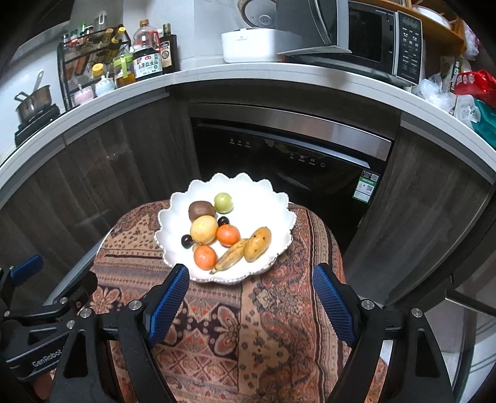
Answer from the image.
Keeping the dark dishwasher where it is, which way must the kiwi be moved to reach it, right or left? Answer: Right
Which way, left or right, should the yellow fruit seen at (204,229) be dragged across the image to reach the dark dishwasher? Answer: Right
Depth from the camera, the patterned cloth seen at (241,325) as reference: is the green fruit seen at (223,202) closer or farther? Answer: Farther
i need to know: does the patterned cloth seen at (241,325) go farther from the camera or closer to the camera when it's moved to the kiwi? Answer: Farther
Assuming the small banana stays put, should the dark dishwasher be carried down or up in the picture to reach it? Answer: Down
